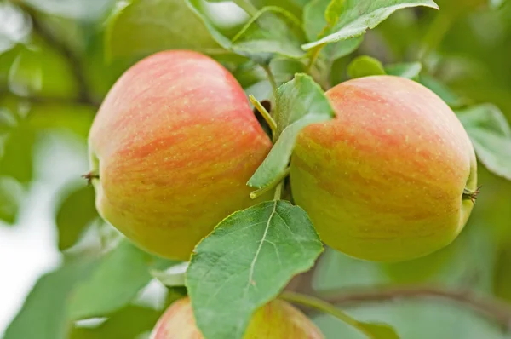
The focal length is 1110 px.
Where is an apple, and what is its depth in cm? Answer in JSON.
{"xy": [174, 151], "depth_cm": 39.5}
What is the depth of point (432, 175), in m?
0.392
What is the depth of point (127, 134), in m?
0.404
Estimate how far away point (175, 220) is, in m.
0.404
